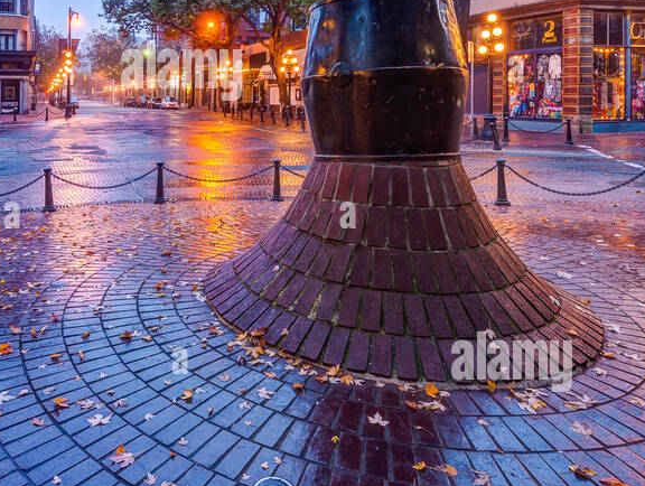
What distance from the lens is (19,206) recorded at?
8.62 metres

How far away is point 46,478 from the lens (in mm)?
2686

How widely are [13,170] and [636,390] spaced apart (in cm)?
1328

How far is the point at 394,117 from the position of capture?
4387mm

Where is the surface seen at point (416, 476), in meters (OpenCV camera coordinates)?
(0.37, 1.08, 3.13)

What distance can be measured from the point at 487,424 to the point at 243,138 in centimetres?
2071

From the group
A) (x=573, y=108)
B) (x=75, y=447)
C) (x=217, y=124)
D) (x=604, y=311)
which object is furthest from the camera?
(x=217, y=124)

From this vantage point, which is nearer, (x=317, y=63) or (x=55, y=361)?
(x=55, y=361)

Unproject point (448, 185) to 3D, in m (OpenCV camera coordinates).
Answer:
(0.91, -0.51, 4.59)

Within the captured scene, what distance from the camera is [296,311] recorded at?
4.36 metres

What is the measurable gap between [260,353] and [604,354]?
2.45 meters

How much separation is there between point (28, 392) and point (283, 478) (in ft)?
5.60

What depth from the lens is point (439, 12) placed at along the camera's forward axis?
4.44 metres

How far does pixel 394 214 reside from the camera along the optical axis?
438cm

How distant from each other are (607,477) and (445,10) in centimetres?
324

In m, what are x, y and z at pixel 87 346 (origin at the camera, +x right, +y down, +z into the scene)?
(-1.80, 0.79, 4.01)

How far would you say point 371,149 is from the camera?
4456 millimetres

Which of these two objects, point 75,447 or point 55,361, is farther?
point 55,361

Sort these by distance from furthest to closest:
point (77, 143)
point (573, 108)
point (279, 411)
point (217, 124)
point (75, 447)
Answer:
point (217, 124) > point (573, 108) > point (77, 143) > point (279, 411) > point (75, 447)

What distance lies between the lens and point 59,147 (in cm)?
1854

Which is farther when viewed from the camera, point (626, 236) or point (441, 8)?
point (626, 236)

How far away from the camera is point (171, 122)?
1375 inches

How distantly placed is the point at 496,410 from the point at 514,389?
1.17 ft
